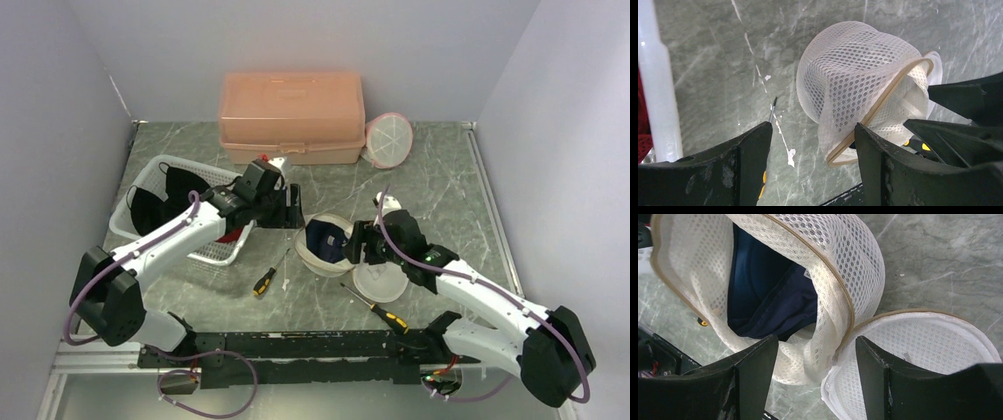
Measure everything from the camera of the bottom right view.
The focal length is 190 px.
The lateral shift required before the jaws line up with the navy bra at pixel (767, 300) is 6 cm left.
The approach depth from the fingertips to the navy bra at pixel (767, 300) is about 6 cm.
